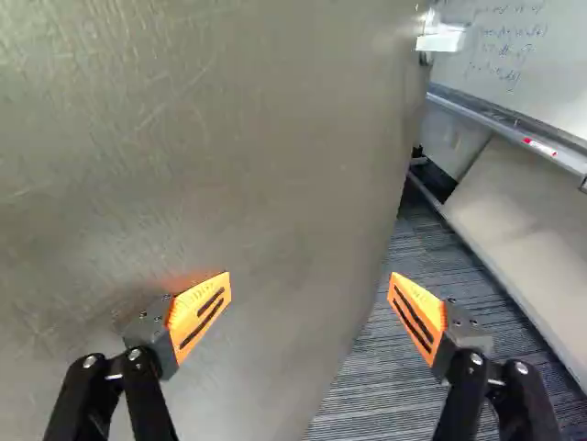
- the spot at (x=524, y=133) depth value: 746 millimetres
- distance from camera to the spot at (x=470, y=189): 1249 millimetres
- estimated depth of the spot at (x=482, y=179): 1169 millimetres
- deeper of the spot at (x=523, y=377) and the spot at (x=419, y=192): the spot at (x=419, y=192)
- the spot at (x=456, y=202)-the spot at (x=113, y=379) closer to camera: the spot at (x=113, y=379)
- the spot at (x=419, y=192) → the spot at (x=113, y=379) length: 1886 millimetres
